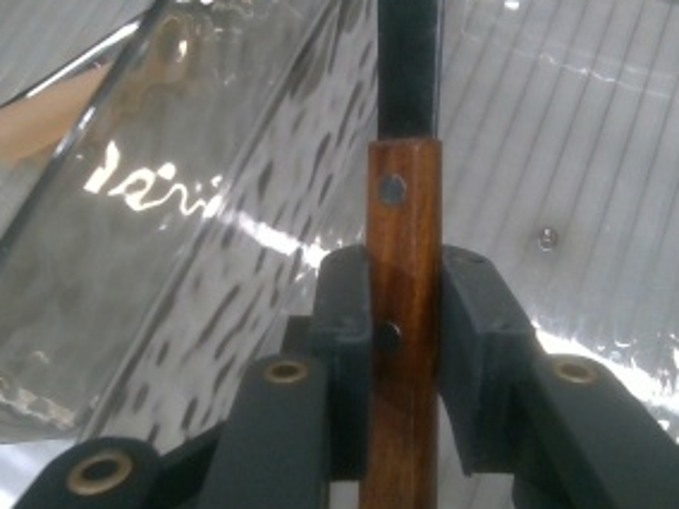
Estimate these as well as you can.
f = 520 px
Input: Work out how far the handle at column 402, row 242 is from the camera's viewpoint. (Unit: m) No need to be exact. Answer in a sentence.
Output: The handle at column 402, row 242 is at a depth of 0.08 m.
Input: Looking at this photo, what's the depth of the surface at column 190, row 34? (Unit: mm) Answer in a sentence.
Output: In this image, the depth of the surface at column 190, row 34 is roughly 142 mm.
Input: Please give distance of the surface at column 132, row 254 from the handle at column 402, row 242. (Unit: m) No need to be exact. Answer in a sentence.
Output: distance from the surface at column 132, row 254 to the handle at column 402, row 242 is roughly 0.11 m
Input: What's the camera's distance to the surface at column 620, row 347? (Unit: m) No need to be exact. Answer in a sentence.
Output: The surface at column 620, row 347 is at a depth of 0.16 m.
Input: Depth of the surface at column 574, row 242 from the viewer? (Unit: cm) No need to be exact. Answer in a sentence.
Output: Along the camera's viewing axis, the surface at column 574, row 242 is 18 cm out.
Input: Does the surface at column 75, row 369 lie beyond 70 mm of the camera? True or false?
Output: True
